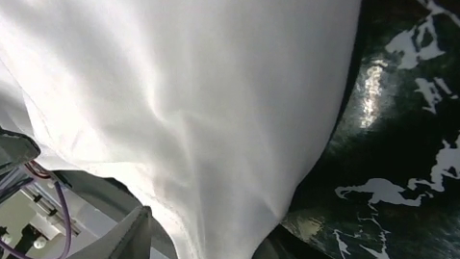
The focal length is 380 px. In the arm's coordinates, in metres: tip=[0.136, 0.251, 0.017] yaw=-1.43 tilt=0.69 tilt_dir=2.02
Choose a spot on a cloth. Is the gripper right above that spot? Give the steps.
Cloth: pixel (171, 63)
Going straight down, the gripper lands at: (199, 213)
Offset right in the picture ≈ -0.009 m
Offset up in the picture ≈ 0.075 m
Picture right, in the arm's axes = (cos(yaw), sin(yaw)) = (cos(-1.43), sin(-1.43)) = (0.140, -0.990)
Picture up, in the arm's axes = (-sin(yaw), cos(yaw)) = (0.990, 0.140)
Move = offset right · picture right + offset up · picture up = -0.009 · (0.140, -0.990) + 0.075 · (0.990, 0.140) = (0.073, 0.019) m
New position = tip + move = (0.136, 0.251) + (0.073, 0.019) = (0.209, 0.270) m
Length of the move = √(0.073² + 0.019²) = 0.075 m
Lined up (within 0.02 m)? 0.075 ≥ 0.02, so no
